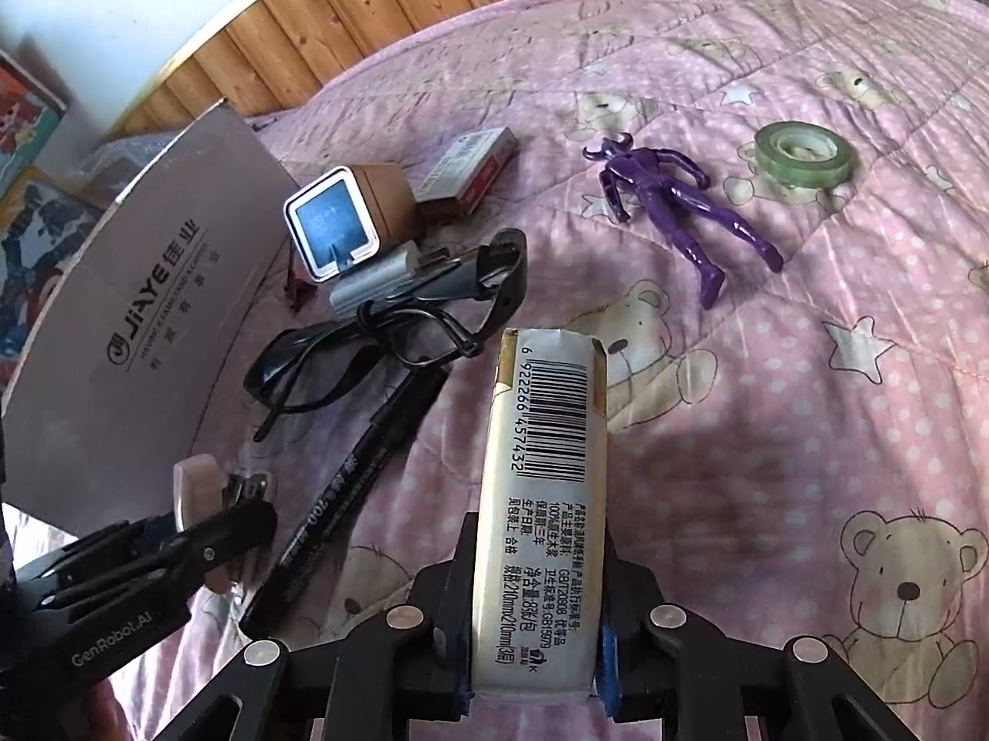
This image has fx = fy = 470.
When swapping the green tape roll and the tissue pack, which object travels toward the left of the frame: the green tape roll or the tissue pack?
The green tape roll
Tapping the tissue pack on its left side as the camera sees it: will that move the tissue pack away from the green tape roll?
No
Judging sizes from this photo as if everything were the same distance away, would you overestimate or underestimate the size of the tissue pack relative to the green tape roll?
Overestimate
